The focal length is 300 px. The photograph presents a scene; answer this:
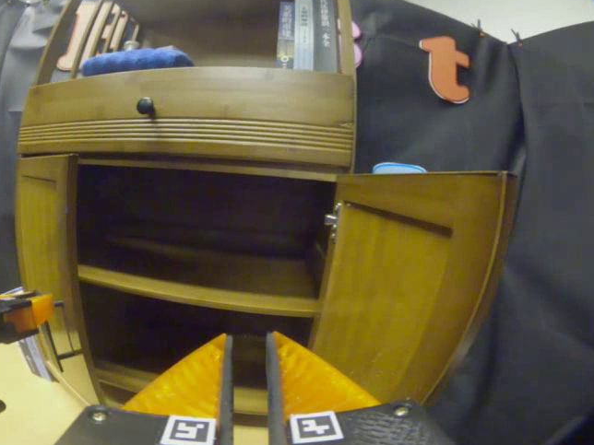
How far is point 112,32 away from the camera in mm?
517

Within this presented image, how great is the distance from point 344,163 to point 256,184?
36.1cm

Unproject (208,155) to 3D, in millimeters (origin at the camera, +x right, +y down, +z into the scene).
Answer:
(-103, -91, 330)

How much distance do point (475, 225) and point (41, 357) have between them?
74.0 cm

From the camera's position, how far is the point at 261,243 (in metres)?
0.681

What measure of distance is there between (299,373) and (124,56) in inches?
19.02

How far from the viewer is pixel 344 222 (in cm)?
33.2

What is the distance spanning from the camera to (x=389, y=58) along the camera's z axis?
712 mm

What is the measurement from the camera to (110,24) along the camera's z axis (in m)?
0.512

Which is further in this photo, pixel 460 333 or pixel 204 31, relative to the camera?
pixel 204 31

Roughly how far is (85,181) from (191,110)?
403mm

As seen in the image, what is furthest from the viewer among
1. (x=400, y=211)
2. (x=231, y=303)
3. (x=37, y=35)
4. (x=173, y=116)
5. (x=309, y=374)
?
(x=37, y=35)

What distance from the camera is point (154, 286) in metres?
0.406

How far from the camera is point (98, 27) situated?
457 millimetres

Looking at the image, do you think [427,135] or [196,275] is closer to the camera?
[196,275]

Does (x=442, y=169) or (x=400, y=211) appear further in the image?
(x=442, y=169)

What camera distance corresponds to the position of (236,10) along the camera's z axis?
60.8 cm

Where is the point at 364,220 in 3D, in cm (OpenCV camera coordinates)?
(6.4, -0.2, 27.5)

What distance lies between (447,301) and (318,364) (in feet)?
0.239

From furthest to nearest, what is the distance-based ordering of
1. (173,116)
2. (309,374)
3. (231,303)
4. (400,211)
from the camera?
(231,303) → (173,116) → (400,211) → (309,374)

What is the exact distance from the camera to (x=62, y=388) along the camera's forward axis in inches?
16.28

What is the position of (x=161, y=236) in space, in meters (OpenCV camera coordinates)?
(-0.326, 0.040, 0.664)

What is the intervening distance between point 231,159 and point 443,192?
256 mm
